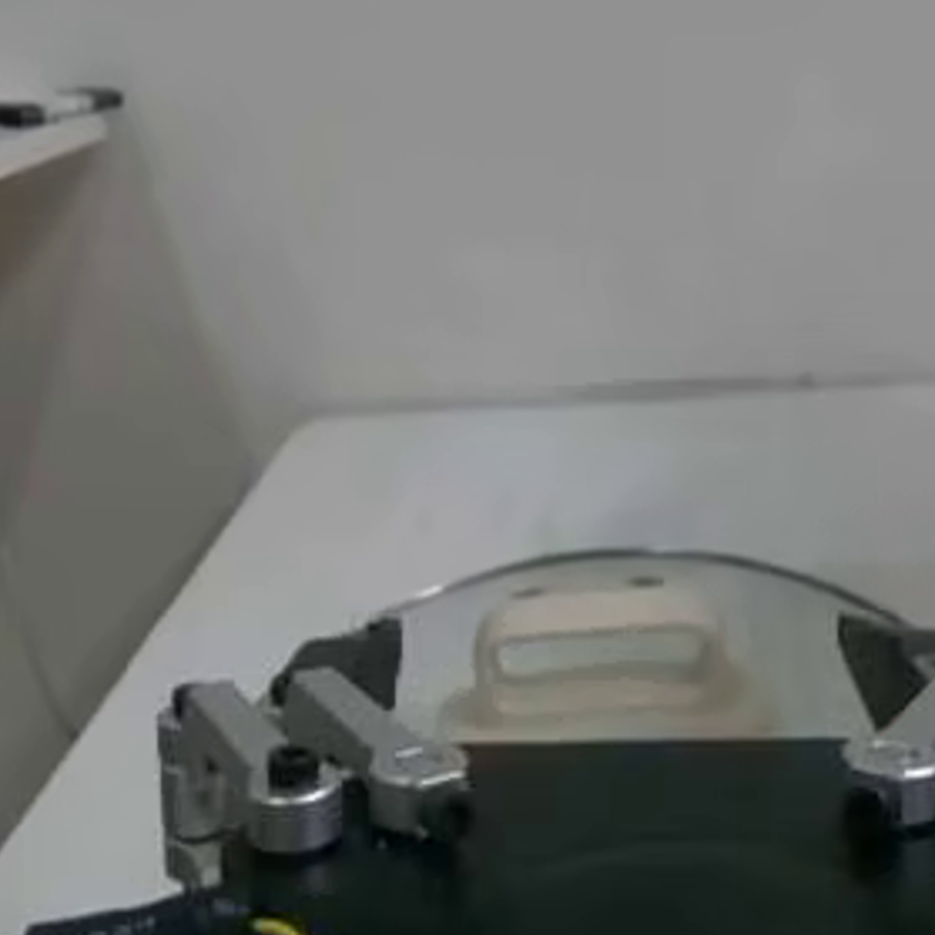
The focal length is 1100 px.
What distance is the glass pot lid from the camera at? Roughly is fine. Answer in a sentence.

It's roughly 39 cm from the lens.

